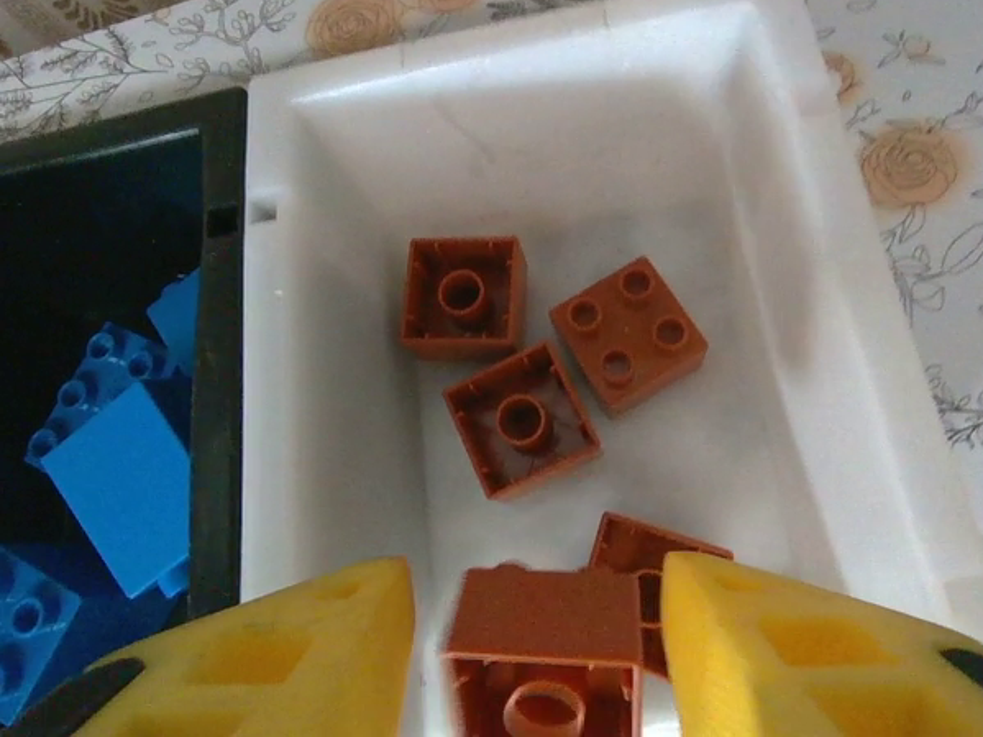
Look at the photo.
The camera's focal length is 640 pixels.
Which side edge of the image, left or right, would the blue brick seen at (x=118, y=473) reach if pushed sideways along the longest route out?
Right
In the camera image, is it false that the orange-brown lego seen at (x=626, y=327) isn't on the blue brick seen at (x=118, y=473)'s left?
No
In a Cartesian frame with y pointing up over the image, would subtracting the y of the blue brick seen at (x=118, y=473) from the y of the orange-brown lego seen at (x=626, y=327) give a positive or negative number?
Positive
